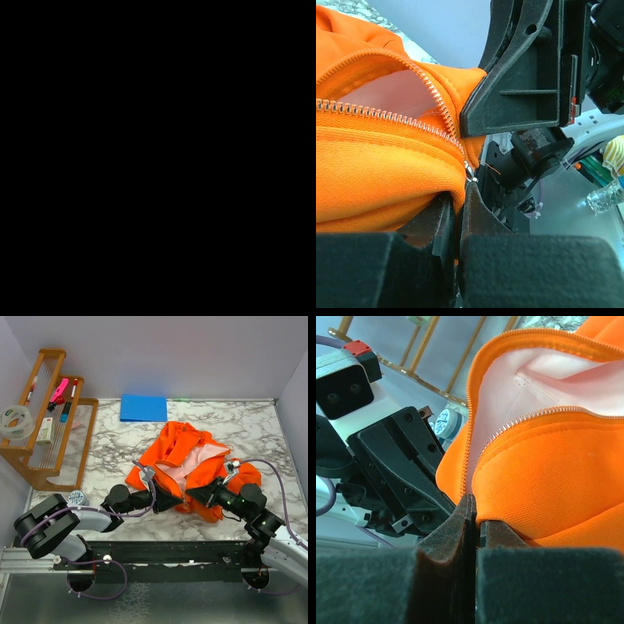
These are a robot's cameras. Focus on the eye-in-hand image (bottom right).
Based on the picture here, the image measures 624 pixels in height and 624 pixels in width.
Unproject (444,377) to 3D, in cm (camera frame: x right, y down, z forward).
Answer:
(-7.5, -27.2, 74.6)

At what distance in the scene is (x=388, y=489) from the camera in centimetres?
22.7

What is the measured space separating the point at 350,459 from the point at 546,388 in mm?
210

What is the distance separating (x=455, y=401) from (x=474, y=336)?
0.682 feet

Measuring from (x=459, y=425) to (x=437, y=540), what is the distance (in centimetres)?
46.4

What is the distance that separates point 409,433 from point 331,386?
2.51 inches

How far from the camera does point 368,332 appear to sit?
0.629 meters

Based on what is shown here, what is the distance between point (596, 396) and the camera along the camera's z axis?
0.717ft

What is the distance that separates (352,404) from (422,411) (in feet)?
0.186

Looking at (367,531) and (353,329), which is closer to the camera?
(367,531)

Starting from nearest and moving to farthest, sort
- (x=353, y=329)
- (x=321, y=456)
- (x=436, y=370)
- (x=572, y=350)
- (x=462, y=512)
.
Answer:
(x=462, y=512) < (x=572, y=350) < (x=321, y=456) < (x=353, y=329) < (x=436, y=370)

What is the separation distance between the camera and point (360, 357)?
0.659 ft

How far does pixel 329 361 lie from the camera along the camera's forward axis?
193 millimetres

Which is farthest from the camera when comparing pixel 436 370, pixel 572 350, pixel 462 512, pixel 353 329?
pixel 436 370

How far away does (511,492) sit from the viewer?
13.0 centimetres

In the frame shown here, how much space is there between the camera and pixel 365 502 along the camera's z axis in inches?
13.73

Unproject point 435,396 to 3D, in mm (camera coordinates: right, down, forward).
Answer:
(-101, -218, 758)

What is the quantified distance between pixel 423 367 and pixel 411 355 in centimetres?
7.6

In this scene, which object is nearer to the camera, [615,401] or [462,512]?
[462,512]

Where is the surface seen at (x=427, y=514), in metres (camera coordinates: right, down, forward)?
(-0.036, 0.039, 0.224)

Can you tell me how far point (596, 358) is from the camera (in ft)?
0.675

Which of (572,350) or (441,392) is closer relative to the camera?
(572,350)

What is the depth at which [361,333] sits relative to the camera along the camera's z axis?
625 mm
